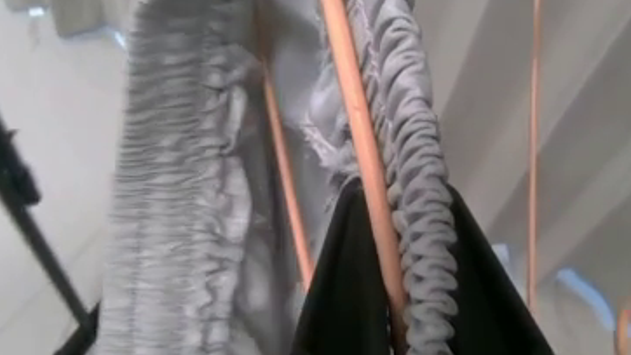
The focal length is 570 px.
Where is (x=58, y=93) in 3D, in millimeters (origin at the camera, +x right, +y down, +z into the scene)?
(-651, -212, 1479)

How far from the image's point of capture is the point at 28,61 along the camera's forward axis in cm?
152.3

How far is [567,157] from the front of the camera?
41.16 inches

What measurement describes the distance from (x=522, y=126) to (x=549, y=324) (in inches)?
20.71

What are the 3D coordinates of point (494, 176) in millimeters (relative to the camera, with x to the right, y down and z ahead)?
(378, -1, 1178)

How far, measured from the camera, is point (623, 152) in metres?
0.974

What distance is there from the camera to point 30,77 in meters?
1.495

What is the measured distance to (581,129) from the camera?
994mm

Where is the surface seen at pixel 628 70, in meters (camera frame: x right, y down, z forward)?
(0.503, -0.172, 0.887)

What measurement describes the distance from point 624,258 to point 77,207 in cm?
120.7

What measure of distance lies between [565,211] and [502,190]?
0.132m

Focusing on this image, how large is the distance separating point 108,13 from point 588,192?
1266 millimetres

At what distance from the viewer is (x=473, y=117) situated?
1.127 meters

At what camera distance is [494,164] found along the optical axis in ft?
3.833

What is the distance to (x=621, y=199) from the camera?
3.406 feet

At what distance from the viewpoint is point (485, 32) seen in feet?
3.243
